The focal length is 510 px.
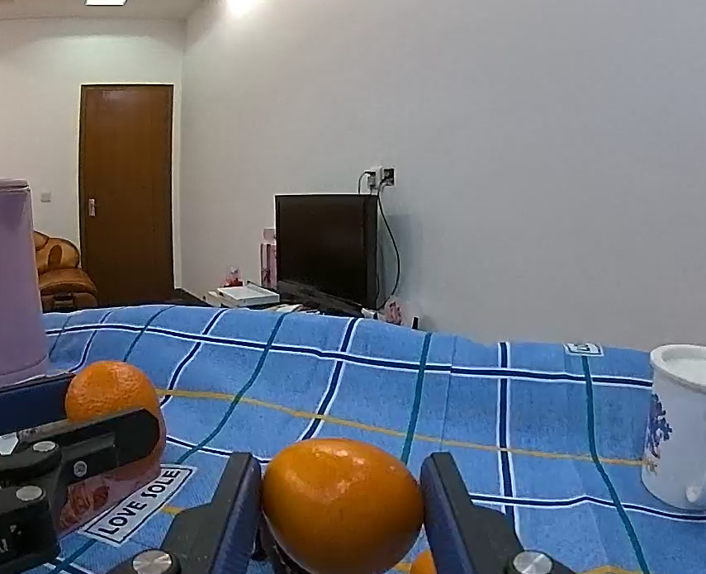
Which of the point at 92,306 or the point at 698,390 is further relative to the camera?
the point at 92,306

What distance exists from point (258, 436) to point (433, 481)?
0.30 m

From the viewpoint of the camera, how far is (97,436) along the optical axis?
141 millimetres

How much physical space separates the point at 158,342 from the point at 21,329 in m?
0.17

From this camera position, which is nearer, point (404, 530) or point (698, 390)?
point (404, 530)

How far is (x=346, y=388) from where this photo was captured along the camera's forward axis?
17.52 inches

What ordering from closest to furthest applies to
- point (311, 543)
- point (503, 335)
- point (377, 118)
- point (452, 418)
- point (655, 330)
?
point (311, 543), point (452, 418), point (655, 330), point (503, 335), point (377, 118)

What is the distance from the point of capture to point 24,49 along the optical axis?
3.41 metres

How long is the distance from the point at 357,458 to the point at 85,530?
0.24 m

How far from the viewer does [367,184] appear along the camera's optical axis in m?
2.07

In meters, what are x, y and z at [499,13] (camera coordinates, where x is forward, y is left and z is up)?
(1.453, -0.482, 0.910)

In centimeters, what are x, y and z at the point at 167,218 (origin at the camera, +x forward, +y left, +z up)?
(437.5, 167.7, 64.6)

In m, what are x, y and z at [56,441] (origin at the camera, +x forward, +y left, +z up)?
(0.129, 0.090, -0.045)

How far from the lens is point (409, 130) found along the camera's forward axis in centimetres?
186.1

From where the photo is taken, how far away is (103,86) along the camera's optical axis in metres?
3.88

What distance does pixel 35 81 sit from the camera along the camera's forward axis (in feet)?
11.60

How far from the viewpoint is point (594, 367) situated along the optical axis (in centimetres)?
41.3

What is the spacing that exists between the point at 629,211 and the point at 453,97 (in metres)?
0.76

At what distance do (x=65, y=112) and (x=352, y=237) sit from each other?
3324mm

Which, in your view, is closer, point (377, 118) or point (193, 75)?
point (377, 118)

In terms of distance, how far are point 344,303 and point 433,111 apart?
83.8cm

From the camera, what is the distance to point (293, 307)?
229.0cm

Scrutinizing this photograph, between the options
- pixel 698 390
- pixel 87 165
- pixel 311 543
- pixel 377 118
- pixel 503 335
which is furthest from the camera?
pixel 87 165
